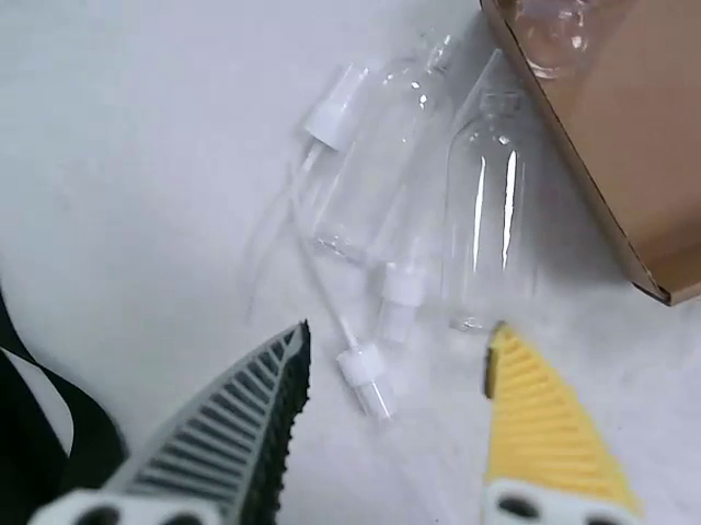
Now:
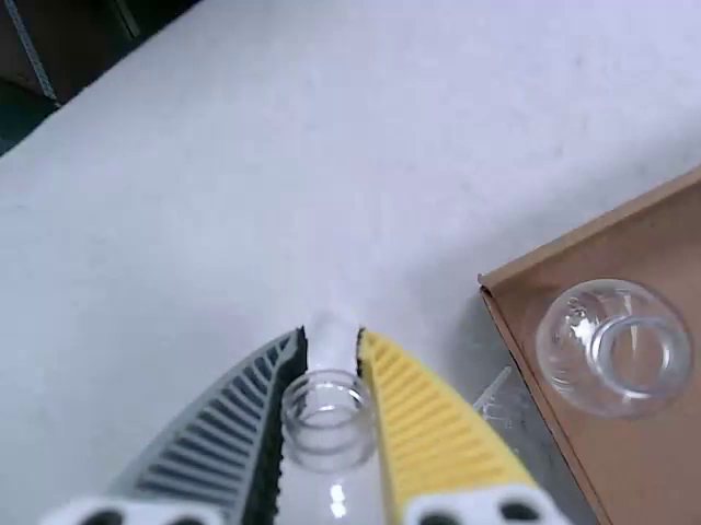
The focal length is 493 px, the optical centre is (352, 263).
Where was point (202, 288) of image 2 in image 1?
[205, 72]
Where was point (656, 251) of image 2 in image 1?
out of view
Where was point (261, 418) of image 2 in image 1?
on the gripper
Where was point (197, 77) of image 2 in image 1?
out of view
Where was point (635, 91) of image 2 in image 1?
out of view
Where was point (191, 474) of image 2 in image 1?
on the gripper
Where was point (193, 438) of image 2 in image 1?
on the gripper
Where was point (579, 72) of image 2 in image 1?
out of view
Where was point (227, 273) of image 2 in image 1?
[227, 54]
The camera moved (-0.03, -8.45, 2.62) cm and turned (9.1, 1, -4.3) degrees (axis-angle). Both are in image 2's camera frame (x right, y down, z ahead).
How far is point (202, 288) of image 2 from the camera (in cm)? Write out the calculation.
Same point in image 1: (205, 72)
Lens distortion: small
Without the rotation = (205, 72) rotated by (-9.1, -1, 4.3) degrees = (214, 147)
Shift in y = 147 − 288 = -141 px
Pixels from centre = 147 − 263 = -116 px
Depth = (focal length × move down − pixels from centre × move ahead) / shift = (493 × (-8.45) − (-116) × 2.62) / (-141) = (-4165.85 − (-303.92)) / (-141) = -3861.93 / (-141) = 27.4 cm
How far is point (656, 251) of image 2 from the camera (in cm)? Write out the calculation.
Same point in image 1: out of view, so can't triangulate
Estimated depth ≈ 22.2 cm
